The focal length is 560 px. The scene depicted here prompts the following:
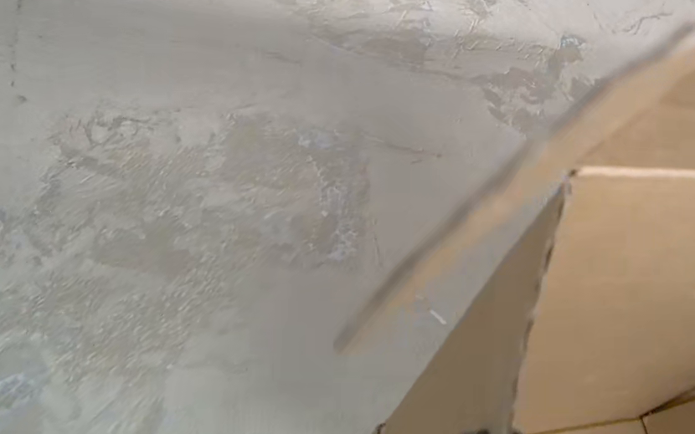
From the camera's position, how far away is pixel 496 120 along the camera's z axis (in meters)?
0.342

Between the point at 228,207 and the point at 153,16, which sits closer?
the point at 228,207

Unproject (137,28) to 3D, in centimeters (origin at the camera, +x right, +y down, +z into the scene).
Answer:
(-10.9, -9.7, 33.3)

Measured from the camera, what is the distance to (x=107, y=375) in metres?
0.259

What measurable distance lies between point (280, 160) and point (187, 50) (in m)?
0.080

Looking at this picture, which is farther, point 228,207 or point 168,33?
point 168,33

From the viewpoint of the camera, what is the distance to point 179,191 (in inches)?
11.63

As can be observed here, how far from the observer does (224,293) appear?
277 millimetres

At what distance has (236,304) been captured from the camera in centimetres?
27.6

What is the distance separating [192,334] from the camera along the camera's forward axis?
0.881 ft

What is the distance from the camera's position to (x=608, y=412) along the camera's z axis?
0.785 ft

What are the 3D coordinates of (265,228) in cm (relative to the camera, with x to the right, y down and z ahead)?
(-3.6, 0.4, 29.3)

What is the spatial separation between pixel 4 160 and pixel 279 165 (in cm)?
11.4

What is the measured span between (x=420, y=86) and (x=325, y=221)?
4.12 inches

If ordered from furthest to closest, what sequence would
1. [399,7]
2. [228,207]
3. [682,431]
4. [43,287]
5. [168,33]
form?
[399,7], [168,33], [228,207], [43,287], [682,431]

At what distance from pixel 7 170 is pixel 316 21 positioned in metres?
0.168

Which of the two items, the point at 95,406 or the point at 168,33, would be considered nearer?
the point at 95,406

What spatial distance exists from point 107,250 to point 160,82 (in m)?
0.089

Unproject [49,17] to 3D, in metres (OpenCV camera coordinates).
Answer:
(-0.148, -0.099, 0.328)

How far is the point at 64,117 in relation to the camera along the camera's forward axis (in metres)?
0.305

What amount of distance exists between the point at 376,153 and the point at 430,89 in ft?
0.193

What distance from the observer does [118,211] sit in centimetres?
28.8

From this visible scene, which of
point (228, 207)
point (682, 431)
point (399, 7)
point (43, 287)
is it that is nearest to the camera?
point (682, 431)
